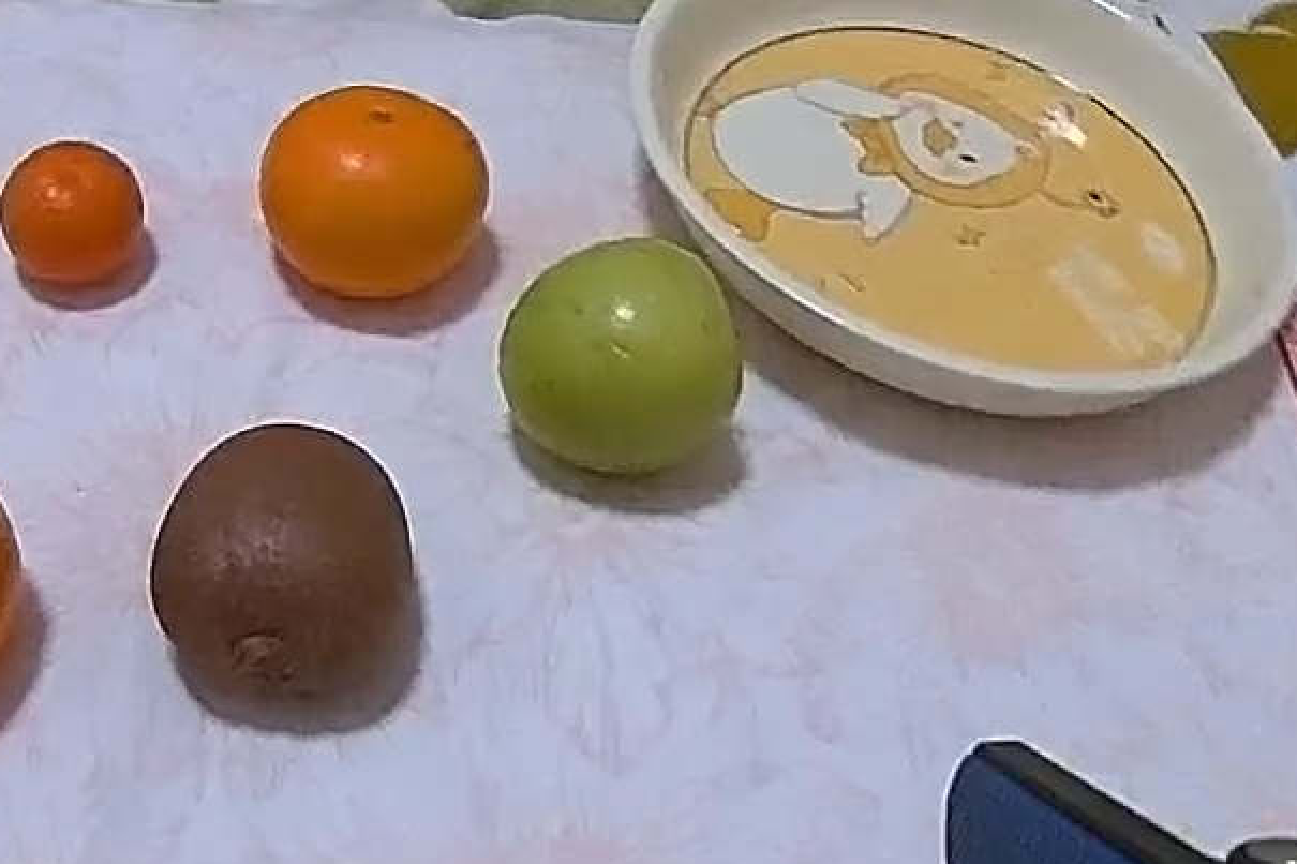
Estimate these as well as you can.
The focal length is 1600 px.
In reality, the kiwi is 5.3 centimeters wide.
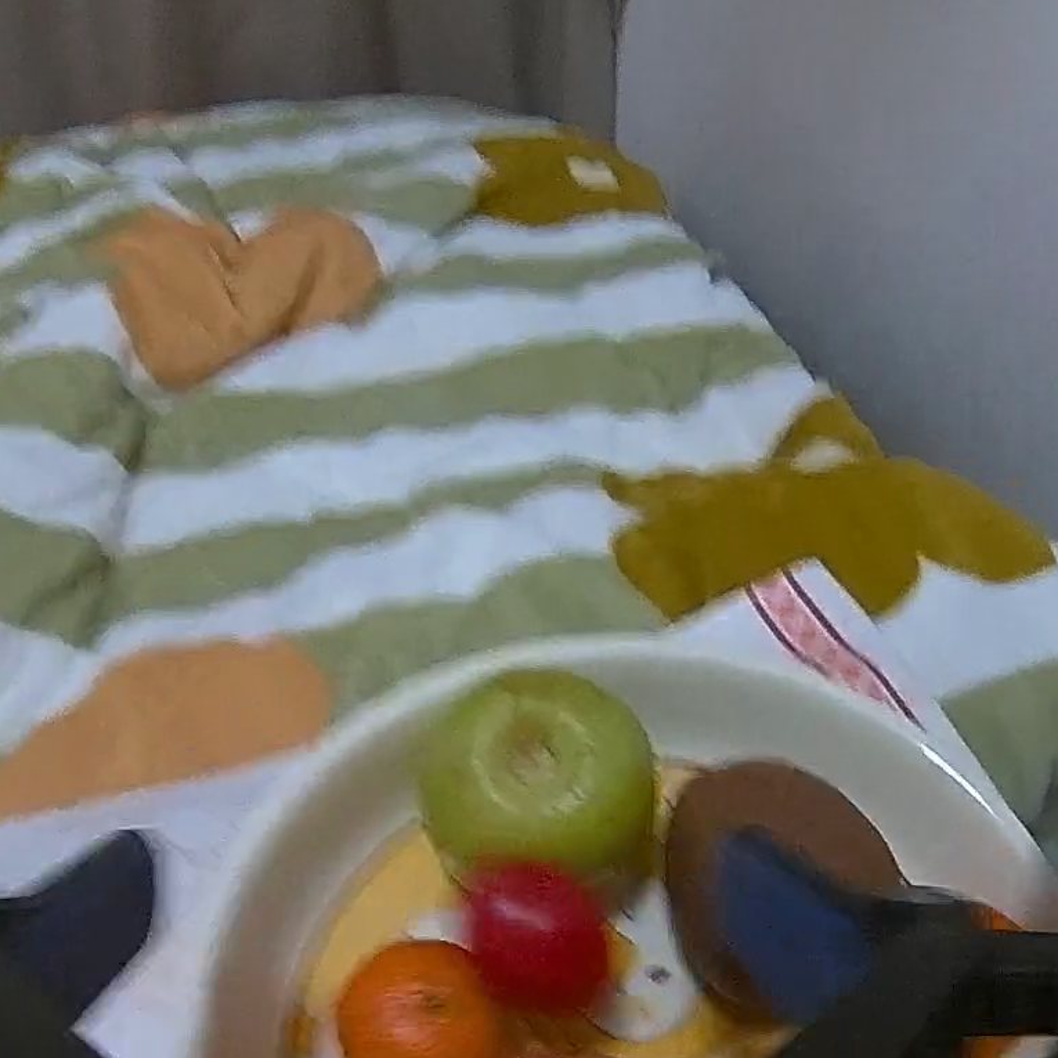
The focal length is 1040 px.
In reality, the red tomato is 2.8 centimeters wide.
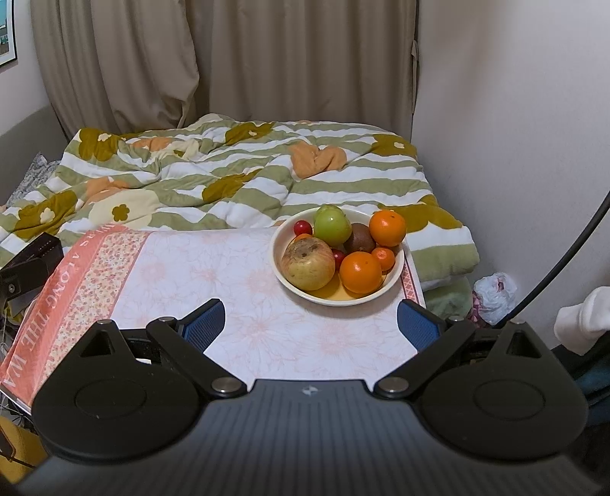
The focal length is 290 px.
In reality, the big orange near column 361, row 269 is 5.7 centimeters wide.
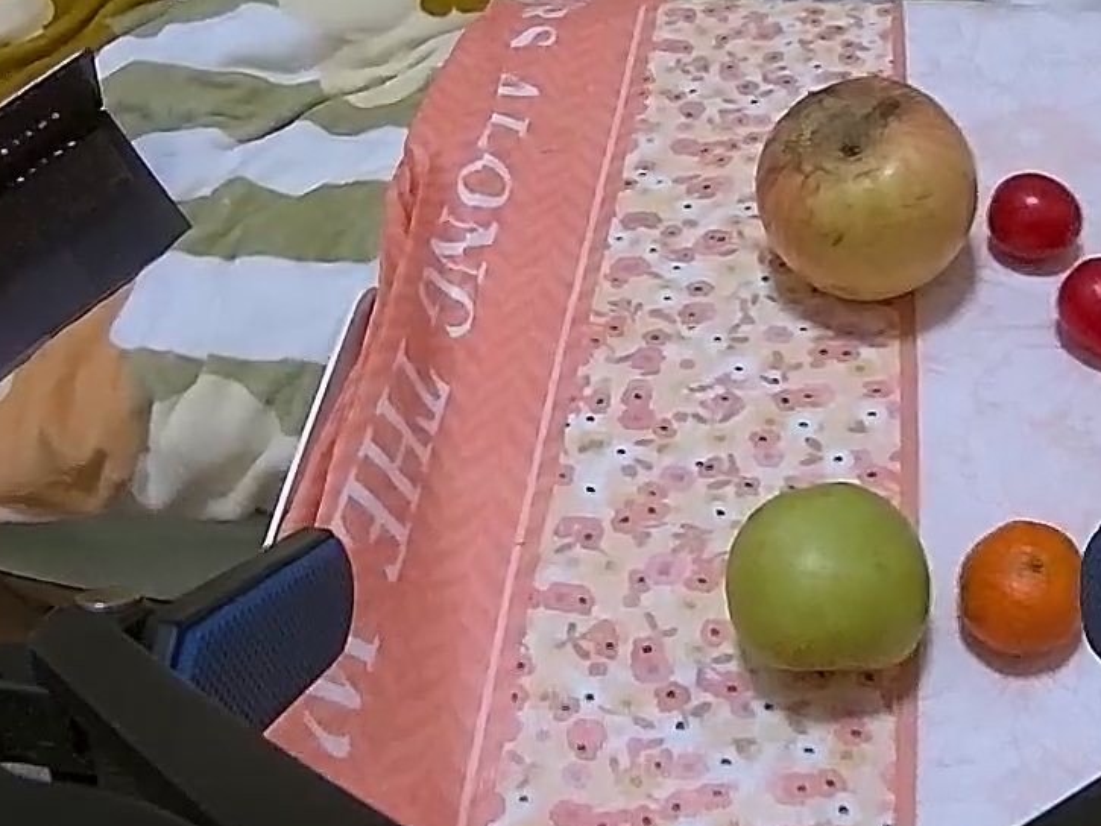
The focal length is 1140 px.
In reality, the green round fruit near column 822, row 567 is 4.9 centimeters wide.
